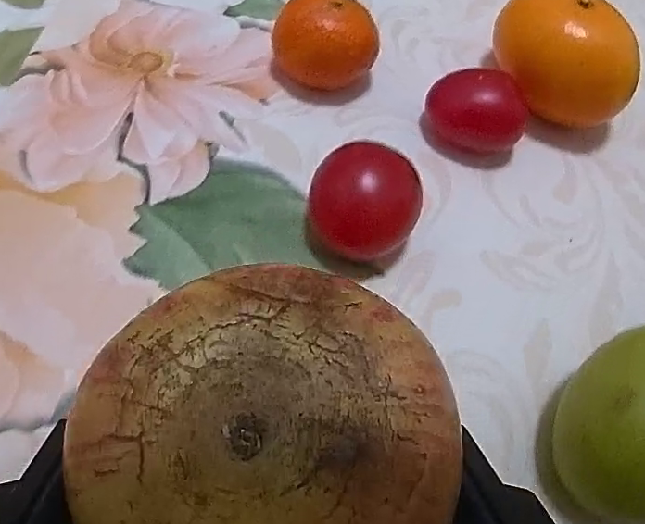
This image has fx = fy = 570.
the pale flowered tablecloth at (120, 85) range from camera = 18.1 cm
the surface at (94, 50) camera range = 18.8 cm
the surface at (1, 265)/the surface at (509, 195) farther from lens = The surface at (509, 195)
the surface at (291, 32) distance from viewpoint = 17.6 cm
